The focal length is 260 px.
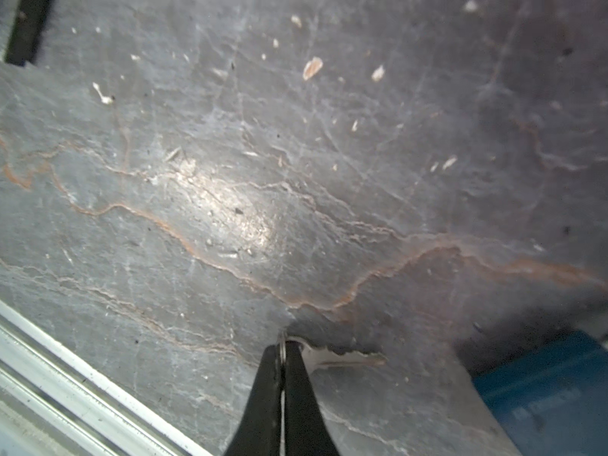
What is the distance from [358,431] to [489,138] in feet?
0.366

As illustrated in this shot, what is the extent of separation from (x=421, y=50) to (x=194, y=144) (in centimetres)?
7.4

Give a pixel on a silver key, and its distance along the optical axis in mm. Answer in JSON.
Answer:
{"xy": [351, 360], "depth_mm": 101}

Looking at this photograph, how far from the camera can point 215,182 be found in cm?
8.8

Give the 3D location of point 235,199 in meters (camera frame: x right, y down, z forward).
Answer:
(-0.025, -0.010, 0.089)

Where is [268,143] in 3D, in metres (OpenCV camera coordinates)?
(-0.012, -0.026, 0.083)

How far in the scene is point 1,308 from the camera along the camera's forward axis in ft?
0.394

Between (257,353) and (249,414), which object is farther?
(257,353)

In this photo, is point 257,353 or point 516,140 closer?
point 516,140

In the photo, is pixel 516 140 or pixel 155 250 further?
pixel 155 250

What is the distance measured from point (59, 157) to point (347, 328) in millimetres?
128

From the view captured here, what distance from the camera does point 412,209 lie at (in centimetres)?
8.3

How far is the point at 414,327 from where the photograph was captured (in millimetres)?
94

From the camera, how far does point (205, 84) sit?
8.0cm

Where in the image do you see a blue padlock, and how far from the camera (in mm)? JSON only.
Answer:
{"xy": [556, 394], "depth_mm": 81}

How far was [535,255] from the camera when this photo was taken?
0.083 m

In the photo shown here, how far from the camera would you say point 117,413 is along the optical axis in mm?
130

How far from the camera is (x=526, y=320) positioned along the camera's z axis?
3.50 inches

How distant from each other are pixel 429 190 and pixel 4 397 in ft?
0.801
